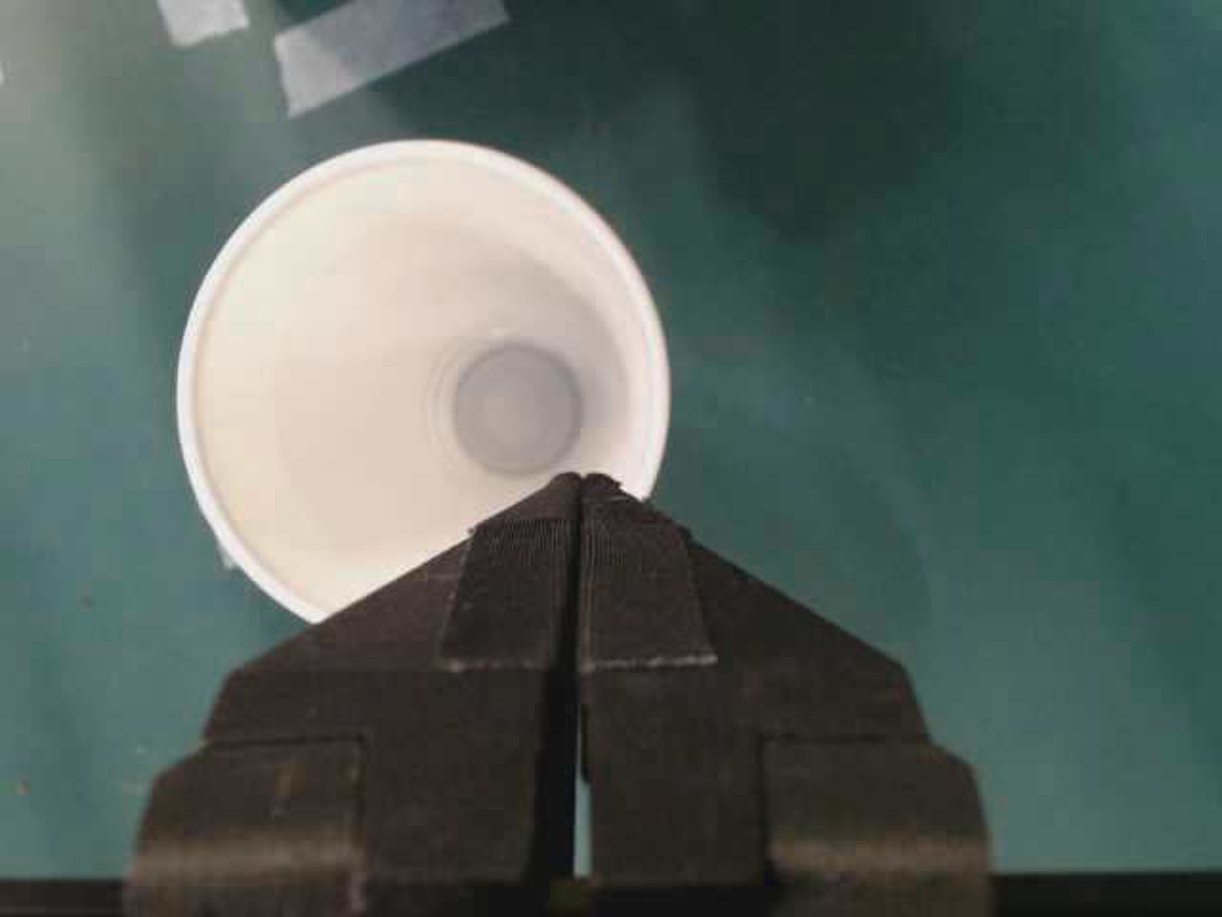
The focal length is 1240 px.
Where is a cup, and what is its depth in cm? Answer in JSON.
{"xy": [382, 342], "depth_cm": 22.0}
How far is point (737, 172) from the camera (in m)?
0.24
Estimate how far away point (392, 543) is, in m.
0.21
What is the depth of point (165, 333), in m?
0.24
